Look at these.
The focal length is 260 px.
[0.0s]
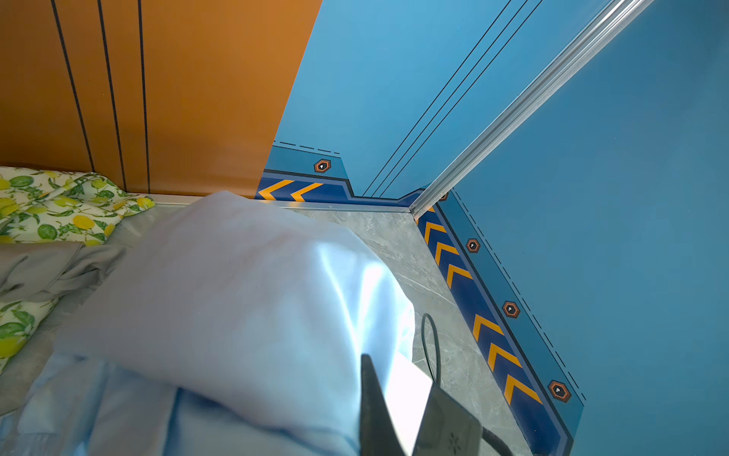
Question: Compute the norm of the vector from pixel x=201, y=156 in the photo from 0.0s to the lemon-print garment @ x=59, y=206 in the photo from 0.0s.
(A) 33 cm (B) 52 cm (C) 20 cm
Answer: C

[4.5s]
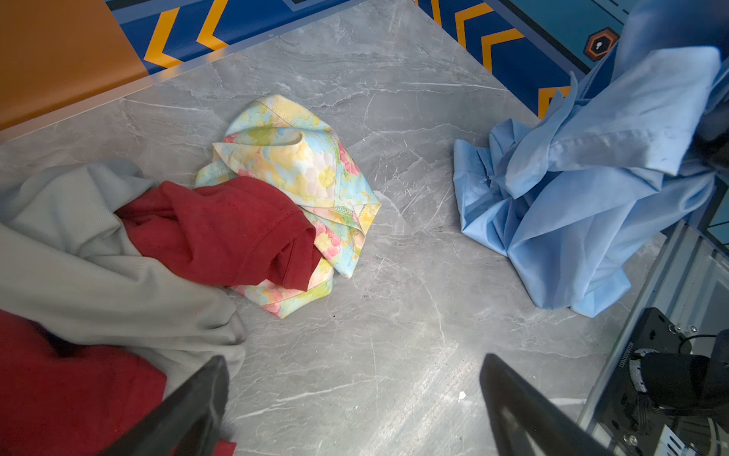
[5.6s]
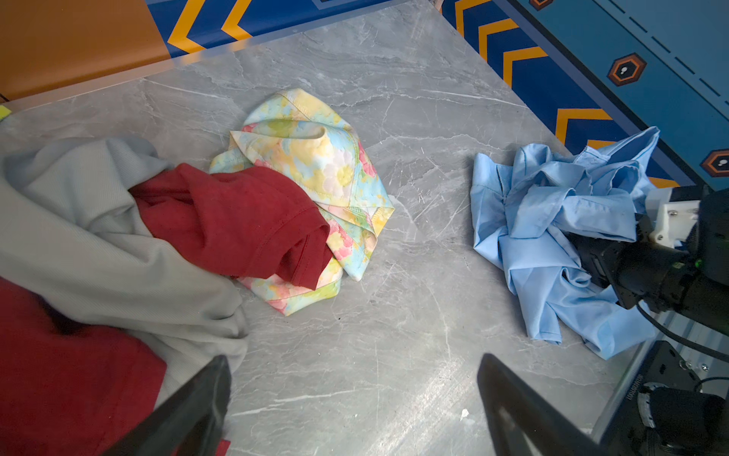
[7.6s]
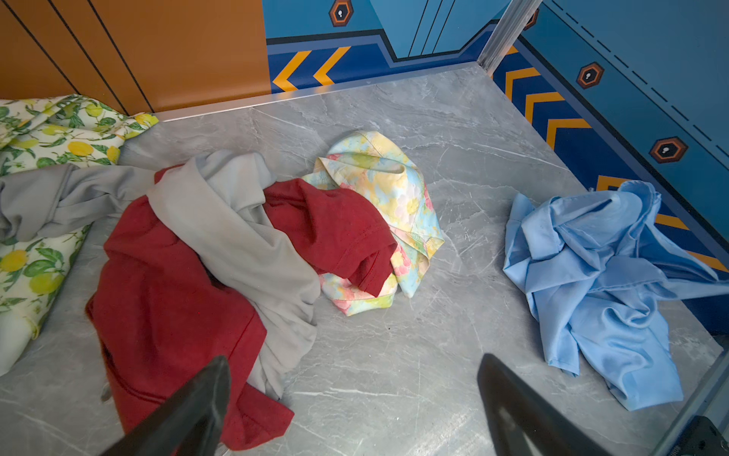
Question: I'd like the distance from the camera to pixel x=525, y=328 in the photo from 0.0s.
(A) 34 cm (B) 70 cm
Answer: B

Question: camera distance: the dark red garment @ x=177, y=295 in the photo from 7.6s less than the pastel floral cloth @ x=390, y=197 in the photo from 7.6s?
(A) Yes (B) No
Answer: A

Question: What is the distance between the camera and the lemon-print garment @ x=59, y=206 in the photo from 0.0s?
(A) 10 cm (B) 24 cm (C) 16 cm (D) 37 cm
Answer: D

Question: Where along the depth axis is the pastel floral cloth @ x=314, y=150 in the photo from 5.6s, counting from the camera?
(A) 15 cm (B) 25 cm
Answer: B

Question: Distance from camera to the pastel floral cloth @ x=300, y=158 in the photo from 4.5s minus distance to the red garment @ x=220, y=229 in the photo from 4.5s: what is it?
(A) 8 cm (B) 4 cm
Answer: B

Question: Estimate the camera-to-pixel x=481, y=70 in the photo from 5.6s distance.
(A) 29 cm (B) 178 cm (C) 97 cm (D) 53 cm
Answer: D

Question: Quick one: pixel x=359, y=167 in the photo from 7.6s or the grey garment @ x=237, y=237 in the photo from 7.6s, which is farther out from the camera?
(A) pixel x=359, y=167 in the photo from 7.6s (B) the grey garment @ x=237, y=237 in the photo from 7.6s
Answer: A

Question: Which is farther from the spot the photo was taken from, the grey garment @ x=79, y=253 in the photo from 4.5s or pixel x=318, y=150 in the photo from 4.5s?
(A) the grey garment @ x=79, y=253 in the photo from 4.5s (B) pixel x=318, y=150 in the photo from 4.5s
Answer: B

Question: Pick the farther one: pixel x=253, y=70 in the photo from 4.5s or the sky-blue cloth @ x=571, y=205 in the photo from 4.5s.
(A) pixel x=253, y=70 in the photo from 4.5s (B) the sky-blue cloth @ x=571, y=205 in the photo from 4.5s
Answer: A

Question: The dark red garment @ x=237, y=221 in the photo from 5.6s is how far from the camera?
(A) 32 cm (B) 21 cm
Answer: B

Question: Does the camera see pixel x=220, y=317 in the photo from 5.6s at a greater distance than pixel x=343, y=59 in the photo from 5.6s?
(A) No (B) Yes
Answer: A

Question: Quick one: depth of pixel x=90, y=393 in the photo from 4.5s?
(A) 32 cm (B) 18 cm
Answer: B

